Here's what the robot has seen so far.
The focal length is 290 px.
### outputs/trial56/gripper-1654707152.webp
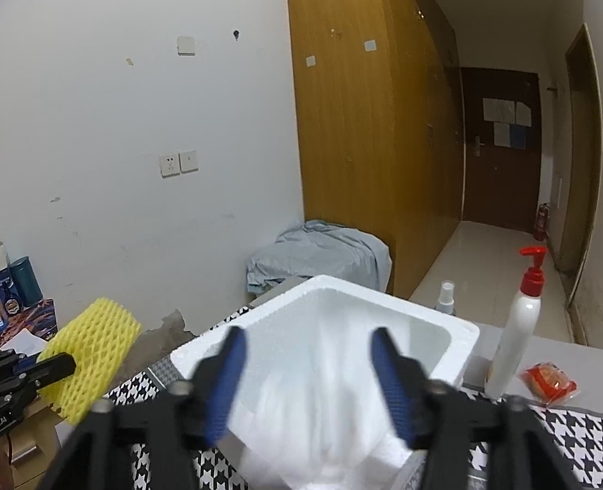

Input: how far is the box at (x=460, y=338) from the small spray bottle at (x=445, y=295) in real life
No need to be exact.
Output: 6 inches
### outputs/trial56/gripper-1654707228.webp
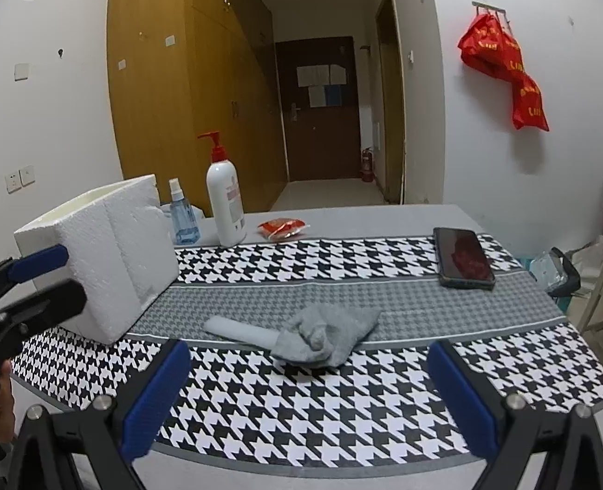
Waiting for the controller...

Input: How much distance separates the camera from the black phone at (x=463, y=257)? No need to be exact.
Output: 14 inches
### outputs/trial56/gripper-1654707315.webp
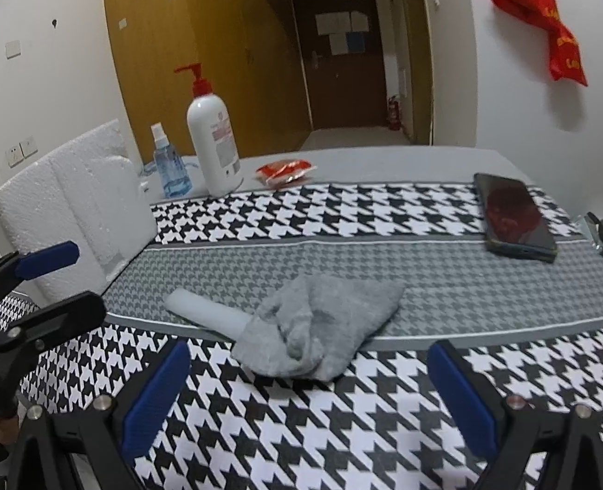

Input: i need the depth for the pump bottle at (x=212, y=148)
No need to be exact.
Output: 14 inches
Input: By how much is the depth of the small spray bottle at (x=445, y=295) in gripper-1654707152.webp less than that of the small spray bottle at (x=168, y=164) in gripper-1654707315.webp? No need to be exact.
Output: 4 inches
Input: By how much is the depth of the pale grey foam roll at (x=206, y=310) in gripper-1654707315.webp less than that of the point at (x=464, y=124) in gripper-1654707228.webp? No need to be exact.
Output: 35 inches
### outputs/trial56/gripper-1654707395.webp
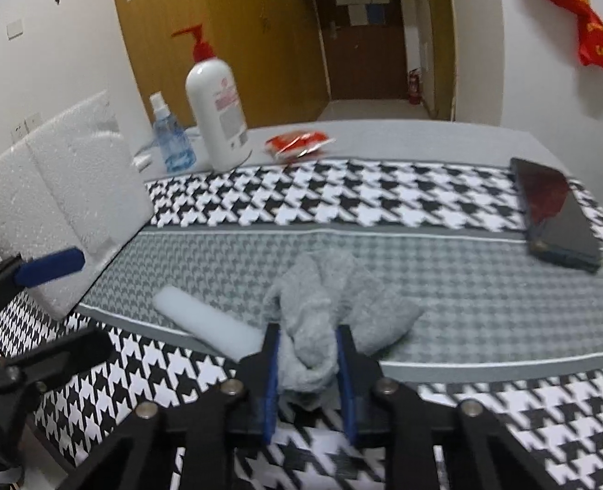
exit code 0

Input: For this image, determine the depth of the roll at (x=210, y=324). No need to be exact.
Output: 6 inches
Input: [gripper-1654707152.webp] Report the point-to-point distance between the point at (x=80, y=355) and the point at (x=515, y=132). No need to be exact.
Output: 154 inches
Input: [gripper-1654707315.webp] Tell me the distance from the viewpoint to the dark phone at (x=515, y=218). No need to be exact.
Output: 9 inches
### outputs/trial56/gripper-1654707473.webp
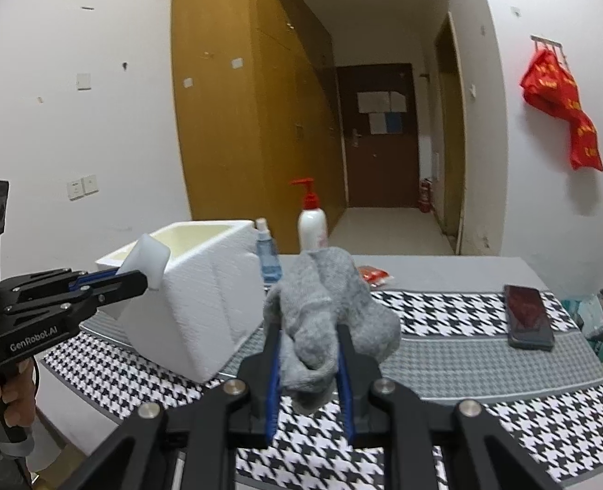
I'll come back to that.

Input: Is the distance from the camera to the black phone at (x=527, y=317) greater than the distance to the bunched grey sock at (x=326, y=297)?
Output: Yep
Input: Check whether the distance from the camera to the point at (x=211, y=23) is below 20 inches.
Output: Nope
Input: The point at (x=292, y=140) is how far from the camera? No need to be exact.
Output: 77 inches
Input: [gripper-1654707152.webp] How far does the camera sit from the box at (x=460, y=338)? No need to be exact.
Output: 7 inches
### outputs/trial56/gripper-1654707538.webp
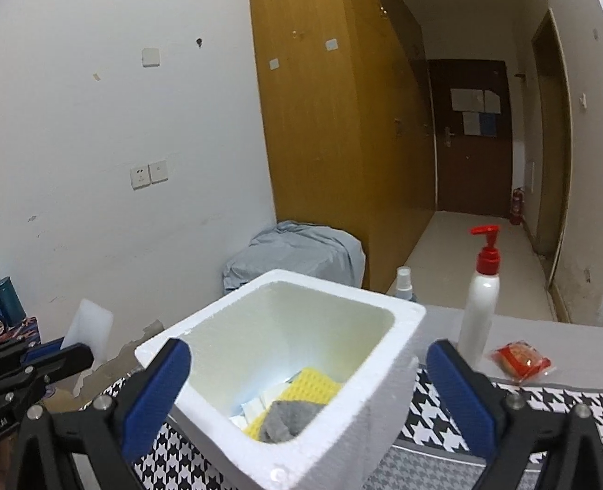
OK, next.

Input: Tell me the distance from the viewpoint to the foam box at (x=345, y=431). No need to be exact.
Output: 5 inches
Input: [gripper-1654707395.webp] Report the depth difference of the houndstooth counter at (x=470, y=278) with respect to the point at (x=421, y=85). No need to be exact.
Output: -105 inches
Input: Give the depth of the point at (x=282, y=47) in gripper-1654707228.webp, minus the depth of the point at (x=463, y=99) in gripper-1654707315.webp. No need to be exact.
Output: 83 inches
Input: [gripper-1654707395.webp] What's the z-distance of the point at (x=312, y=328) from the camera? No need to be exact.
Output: 4 inches
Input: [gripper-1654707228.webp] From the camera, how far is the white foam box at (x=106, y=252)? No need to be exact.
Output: 11 inches
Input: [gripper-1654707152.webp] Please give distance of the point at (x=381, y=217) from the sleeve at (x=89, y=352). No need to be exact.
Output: 55 inches
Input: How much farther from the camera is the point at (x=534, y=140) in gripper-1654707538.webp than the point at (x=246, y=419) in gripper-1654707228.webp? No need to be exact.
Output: 72 inches
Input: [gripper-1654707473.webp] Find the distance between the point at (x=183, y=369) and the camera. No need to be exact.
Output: 12 inches
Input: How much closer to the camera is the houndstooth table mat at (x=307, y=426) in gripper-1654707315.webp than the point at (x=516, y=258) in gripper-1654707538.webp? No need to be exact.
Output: 74 inches
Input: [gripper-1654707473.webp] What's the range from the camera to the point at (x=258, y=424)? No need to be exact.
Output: 3 inches
